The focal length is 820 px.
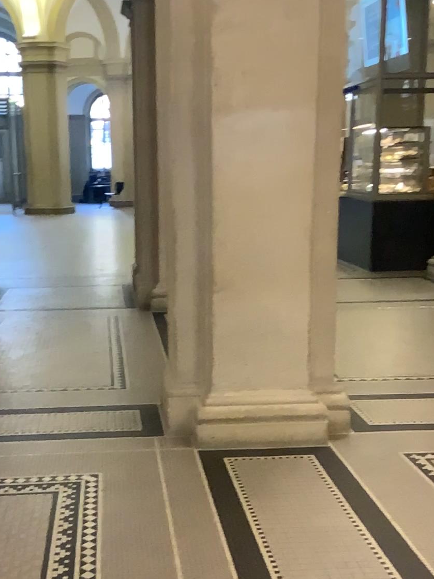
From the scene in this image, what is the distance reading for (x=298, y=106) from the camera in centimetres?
421

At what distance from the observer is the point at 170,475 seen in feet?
12.9

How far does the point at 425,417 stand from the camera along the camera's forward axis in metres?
4.76

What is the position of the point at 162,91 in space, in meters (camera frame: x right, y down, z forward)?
(-0.29, -1.06, 4.46)

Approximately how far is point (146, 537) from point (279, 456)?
1.13 meters

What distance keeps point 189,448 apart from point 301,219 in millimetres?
1326

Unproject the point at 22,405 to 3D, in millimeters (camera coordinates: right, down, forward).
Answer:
(-1149, 688, 4799)

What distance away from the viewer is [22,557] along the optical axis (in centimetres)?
309

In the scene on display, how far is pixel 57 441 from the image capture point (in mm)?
4374

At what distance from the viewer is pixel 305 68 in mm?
4193

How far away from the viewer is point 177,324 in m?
4.67

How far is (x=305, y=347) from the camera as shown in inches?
176

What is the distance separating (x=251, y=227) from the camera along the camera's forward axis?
429cm

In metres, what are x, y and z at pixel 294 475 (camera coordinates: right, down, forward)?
(0.37, 0.90, 3.96)
